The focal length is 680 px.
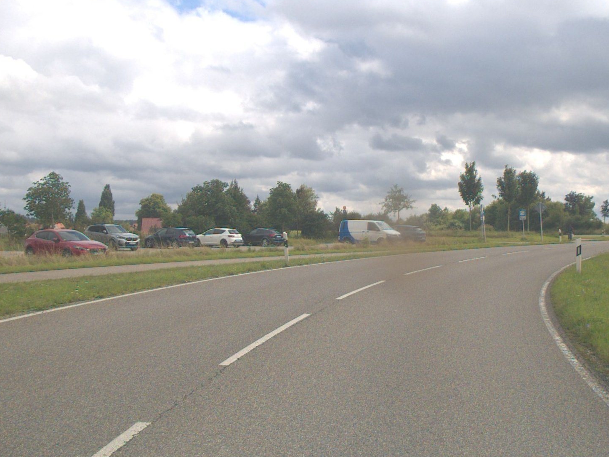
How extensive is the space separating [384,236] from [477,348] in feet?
130

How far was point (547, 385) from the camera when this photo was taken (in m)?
6.49

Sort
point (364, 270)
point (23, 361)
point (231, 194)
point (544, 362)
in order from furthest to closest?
point (231, 194) > point (364, 270) > point (544, 362) > point (23, 361)

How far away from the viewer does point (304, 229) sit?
72.8 m

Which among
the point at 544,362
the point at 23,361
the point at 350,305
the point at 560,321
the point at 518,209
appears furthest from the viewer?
the point at 518,209

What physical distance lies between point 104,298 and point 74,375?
574 cm

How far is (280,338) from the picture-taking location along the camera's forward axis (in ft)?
28.4

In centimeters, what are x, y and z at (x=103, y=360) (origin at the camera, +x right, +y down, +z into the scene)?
(-208, 130, 713)

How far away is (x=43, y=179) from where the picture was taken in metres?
45.6

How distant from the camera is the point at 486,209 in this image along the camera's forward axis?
67998mm

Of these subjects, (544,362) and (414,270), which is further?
(414,270)

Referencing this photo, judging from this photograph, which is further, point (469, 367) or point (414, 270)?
point (414, 270)

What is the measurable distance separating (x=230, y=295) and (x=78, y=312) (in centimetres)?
326

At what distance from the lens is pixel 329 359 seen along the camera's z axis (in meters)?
7.48

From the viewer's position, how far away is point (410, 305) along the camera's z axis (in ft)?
39.3

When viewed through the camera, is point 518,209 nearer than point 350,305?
No

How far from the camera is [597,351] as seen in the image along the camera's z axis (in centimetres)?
842

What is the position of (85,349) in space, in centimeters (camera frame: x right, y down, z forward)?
(-245, 129, 769)

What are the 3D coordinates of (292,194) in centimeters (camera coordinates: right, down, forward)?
(-108, -286, 5993)

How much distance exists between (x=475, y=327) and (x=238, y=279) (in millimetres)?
7462

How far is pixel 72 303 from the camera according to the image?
1144 centimetres

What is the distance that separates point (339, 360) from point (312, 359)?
0.30 metres

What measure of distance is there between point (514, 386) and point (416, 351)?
1757mm
